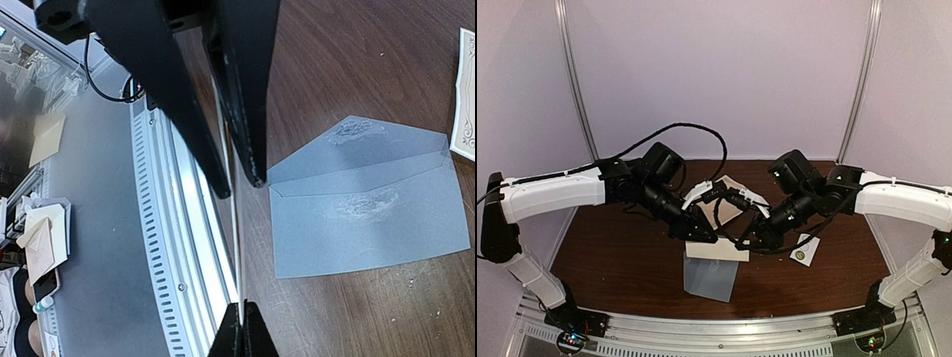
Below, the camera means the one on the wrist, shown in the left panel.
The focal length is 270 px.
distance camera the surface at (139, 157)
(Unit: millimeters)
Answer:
It's roughly 427 millimeters from the lens.
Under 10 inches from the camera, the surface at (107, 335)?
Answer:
no
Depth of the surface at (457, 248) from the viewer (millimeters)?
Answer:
It's roughly 201 millimeters from the lens.
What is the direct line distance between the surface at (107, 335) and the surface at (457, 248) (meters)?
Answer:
I'd say 0.511 meters.
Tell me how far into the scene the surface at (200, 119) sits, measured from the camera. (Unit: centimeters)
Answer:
Somewhere near 7.5 centimeters.
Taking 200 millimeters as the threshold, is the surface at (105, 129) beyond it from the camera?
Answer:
yes
